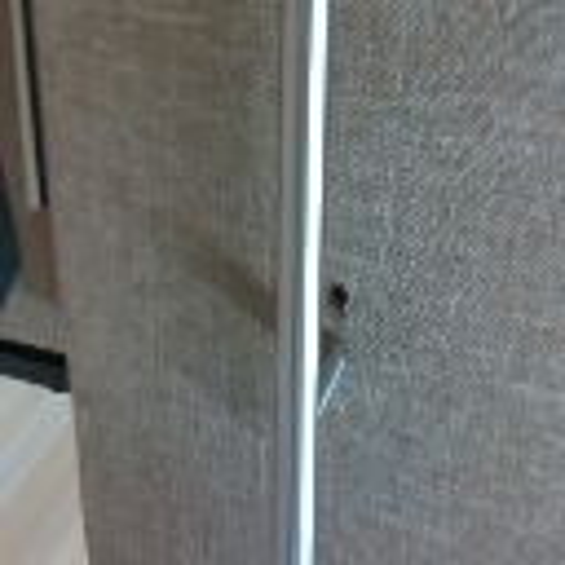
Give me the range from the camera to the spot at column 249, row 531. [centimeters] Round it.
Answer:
Roughly 20 cm.
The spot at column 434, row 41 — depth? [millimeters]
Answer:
Around 141 mm.
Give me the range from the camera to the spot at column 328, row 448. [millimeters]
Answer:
It's 179 mm away.
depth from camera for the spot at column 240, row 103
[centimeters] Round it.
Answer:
Its depth is about 16 cm.
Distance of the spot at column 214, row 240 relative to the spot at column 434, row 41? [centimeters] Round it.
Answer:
That's roughly 8 cm.
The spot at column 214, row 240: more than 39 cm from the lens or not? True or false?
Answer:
False.
